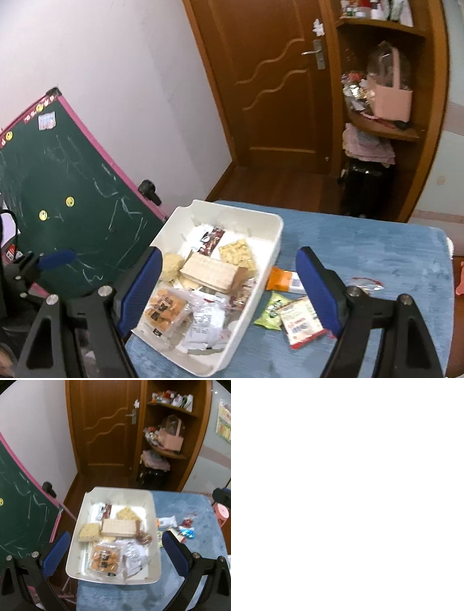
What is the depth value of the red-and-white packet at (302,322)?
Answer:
~26.6 centimeters
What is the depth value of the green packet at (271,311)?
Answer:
~31.1 centimeters
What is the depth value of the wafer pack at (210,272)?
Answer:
~36.7 centimeters
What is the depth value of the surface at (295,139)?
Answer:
~143.3 centimeters
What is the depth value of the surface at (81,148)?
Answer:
~52.6 centimeters
